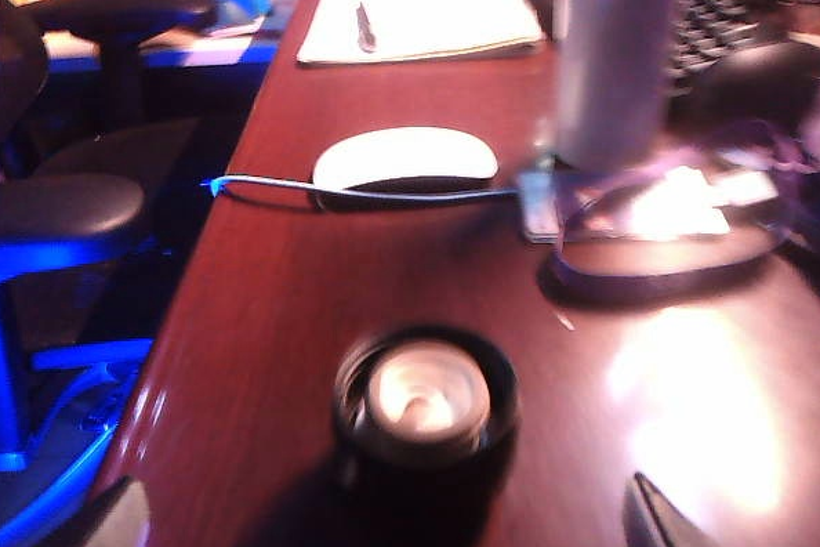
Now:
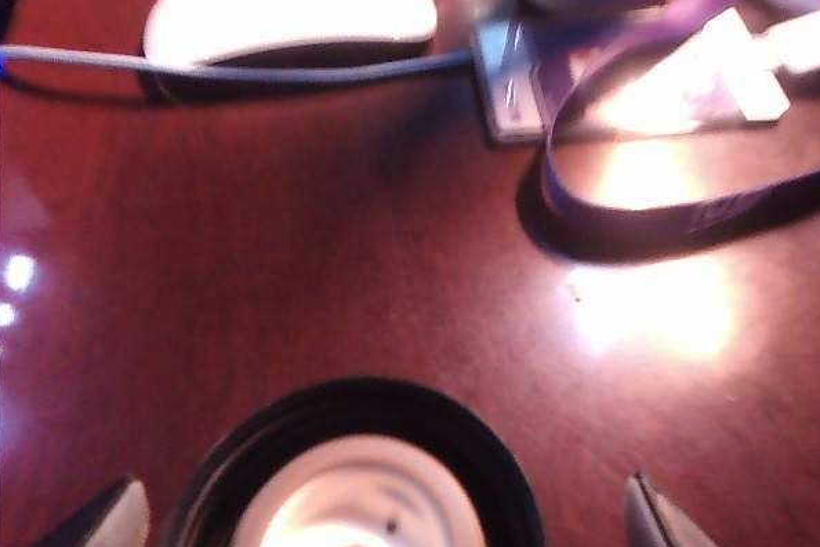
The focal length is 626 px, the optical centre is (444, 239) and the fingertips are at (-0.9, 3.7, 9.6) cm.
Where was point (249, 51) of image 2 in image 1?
[376, 183]
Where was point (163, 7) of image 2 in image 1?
[324, 157]
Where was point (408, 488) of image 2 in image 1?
[453, 372]
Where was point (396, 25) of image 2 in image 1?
[469, 170]
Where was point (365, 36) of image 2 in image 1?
[448, 176]
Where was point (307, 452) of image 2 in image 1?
[404, 353]
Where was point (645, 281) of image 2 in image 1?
[616, 322]
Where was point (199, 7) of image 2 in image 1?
[347, 157]
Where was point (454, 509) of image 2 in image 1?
[475, 379]
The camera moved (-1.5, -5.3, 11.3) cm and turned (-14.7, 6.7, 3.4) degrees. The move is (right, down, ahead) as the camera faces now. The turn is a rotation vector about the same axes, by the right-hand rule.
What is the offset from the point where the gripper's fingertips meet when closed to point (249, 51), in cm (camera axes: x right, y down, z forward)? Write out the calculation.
In image 1: (376, 183)
Lens distortion: small
With the camera's turn undone = (376, 183) rotated by (14.7, -6.7, -3.4) degrees = (285, 17)
Shift in x = 285 − 249 = 36 px
Pixels from centre = 285 − 444 = -159 px
Depth = (focal length × move right − pixels from centre × move ahead) ÷ shift = (626 × (-1.5) − (-159) × 11.3) ÷ 36 = (-939 − (-1796.7)) ÷ 36 = 857.7 ÷ 36 = 23.8 cm
Right of the camera = (x − centre x) × depth ÷ focal length = (249 − 444) × 23.8 ÷ 626 = -7.4 cm
Down from the camera = (y − centre y) × depth ÷ focal length = (51 − 239) × 23.8 ÷ 626 = -7.1 cm
Offset = (right, down, depth) − fingertips = (-7.4, -7.1, 23.8) − (-0.9, 3.7, 9.6) = (-6.5, -10.8, 14.2) cm
Between the fingers? no
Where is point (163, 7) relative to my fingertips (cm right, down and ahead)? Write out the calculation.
In image 1: (324, 157)
Lens distortion: small
With the camera's turn undone = (324, 157) rotated by (14.7, -6.7, -3.4) degrees = (224, -11)
Shift in x = 224 − 163 = 61 px
Pixels from centre = 224 − 444 = -220 px
Depth = (focal length × move right − pixels from centre × move ahead) ÷ shift = (626 × (-1.5) − (-220) × 11.3) ÷ 61 = (-939 − (-2486)) ÷ 61 = 1547 ÷ 61 = 25.4 cm
Right of the camera ≈ -11.3 cm
Down from the camera ≈ -9.3 cm
Offset = (right, down, depth) − fingertips = (-11.3, -9.3, 25.4) − (-0.9, 3.7, 9.6) = (-10.4, -13.0, 15.8) cm
Between the fingers? no
